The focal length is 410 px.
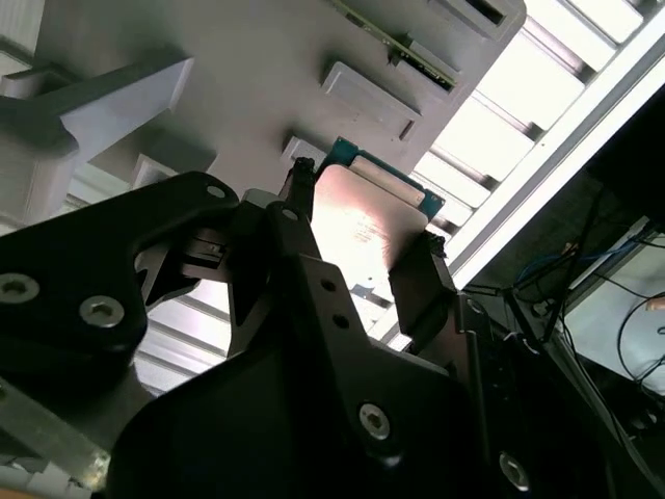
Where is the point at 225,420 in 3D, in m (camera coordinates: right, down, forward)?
(-0.015, 0.026, 0.061)

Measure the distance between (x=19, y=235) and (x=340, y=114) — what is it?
19.7 cm

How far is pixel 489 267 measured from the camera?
1.34 meters

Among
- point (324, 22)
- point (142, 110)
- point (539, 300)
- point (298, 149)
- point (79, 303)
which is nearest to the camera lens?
point (79, 303)

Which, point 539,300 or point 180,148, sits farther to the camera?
point 539,300

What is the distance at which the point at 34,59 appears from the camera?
229 millimetres

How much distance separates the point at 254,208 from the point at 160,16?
0.547 ft

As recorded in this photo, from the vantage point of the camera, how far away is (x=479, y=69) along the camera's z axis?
226mm

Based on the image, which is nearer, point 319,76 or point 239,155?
point 319,76

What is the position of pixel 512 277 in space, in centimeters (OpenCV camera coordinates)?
(60.0, 9.7, 135.5)

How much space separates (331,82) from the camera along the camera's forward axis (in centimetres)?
22.1

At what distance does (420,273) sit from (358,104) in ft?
0.41

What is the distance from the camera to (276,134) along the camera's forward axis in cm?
24.9

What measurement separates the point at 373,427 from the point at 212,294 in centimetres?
28.0

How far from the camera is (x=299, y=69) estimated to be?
228mm

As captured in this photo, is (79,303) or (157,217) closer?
(79,303)

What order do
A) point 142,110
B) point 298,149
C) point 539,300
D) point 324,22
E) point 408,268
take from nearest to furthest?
point 408,268
point 142,110
point 324,22
point 298,149
point 539,300

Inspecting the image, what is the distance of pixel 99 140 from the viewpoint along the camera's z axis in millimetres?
157

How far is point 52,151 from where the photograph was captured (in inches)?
4.48

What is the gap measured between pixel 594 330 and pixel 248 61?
142.0 centimetres

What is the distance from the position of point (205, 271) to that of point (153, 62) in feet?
0.46

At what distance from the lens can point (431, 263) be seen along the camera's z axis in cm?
13.8

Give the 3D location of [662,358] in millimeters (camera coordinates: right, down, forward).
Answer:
(1096, 365, 1346)
